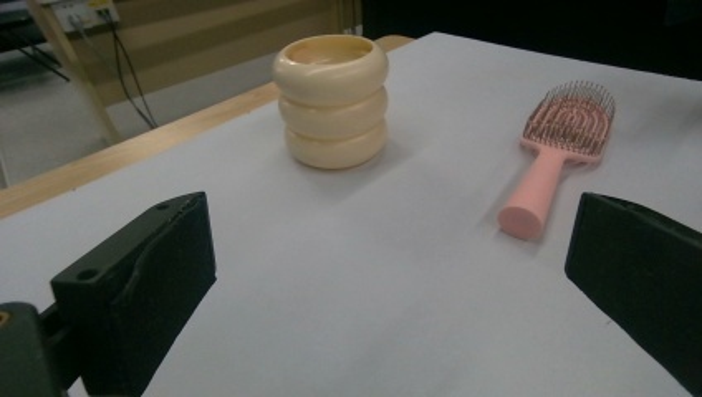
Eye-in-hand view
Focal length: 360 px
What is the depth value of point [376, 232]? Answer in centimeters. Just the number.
28.0
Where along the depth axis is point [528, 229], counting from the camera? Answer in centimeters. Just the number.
25.6
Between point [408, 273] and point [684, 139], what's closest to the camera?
point [408, 273]
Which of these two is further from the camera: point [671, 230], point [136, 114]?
point [136, 114]
